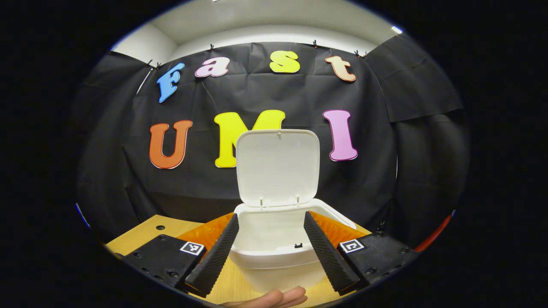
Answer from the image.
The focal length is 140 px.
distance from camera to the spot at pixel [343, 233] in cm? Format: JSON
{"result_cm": 8.9}
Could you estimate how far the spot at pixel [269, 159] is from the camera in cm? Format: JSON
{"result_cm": 28.2}
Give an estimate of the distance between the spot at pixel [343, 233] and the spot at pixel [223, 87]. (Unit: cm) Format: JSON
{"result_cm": 78.1}
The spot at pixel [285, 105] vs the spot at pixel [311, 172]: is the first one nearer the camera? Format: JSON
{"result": false}
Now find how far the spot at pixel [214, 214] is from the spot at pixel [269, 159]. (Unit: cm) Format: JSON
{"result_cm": 48.0}
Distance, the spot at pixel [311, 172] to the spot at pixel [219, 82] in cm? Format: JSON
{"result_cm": 69.6}
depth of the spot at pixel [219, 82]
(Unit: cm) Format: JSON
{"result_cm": 60.5}
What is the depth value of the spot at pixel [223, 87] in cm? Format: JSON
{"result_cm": 60.7}
